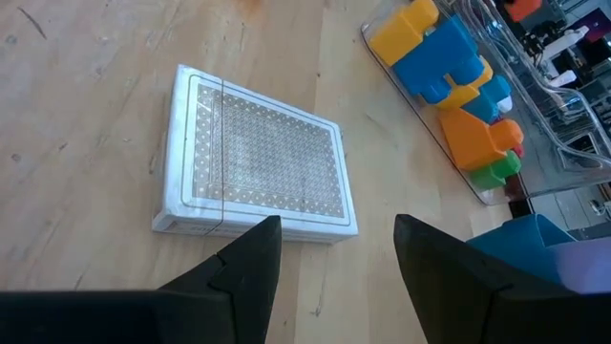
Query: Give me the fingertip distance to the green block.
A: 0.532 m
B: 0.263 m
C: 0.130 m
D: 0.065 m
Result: B
